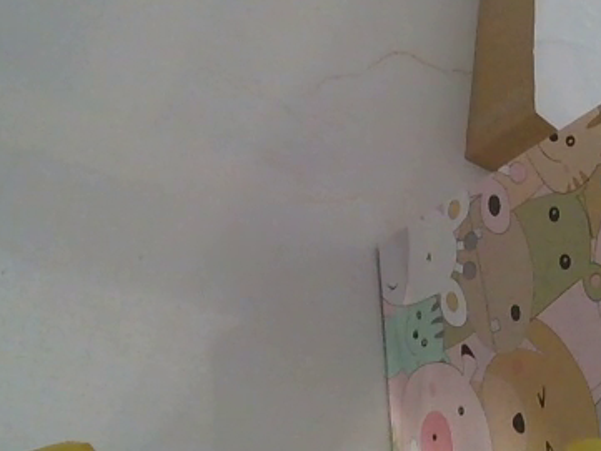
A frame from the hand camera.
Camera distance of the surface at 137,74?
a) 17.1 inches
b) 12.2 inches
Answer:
b) 12.2 inches
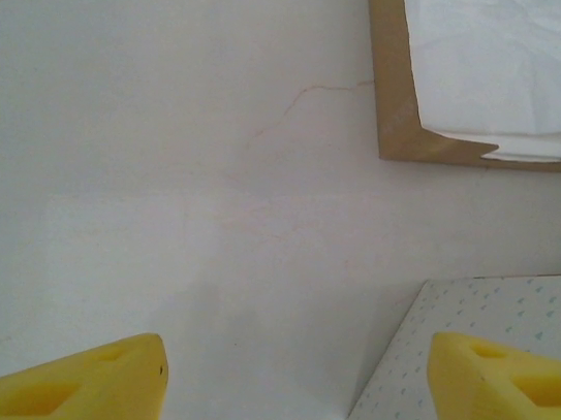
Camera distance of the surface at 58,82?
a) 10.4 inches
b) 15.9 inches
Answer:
a) 10.4 inches
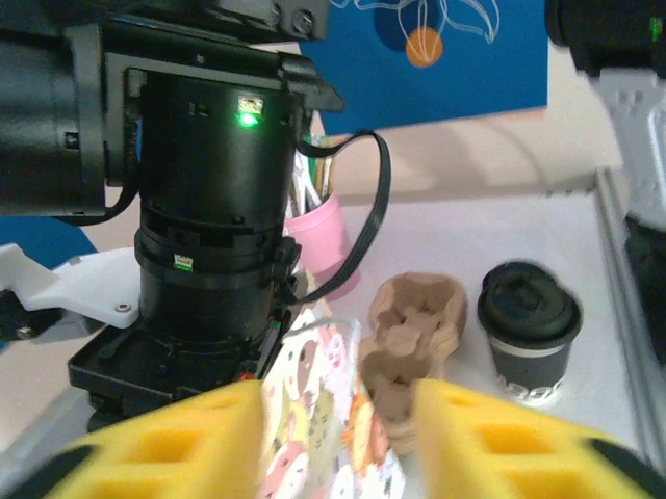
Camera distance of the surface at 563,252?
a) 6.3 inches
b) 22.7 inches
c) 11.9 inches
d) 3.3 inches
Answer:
b) 22.7 inches
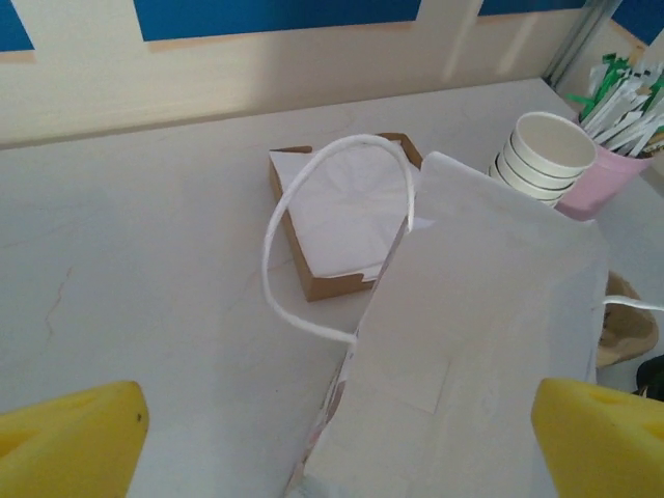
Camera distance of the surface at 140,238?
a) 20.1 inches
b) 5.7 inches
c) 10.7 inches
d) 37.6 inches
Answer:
a) 20.1 inches
